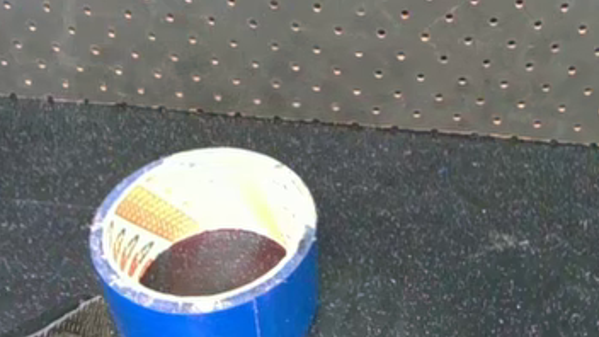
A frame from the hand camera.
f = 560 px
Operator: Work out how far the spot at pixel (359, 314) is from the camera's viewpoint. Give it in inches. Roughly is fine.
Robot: ~10 inches
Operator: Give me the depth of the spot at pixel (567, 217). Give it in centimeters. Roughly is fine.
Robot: ~29 centimeters
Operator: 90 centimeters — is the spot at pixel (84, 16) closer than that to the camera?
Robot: Yes
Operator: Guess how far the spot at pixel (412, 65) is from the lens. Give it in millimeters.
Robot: ~334 millimeters
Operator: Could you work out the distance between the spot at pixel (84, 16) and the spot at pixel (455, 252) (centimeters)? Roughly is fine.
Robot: ~27 centimeters
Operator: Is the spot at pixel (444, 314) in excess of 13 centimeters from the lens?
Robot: Yes
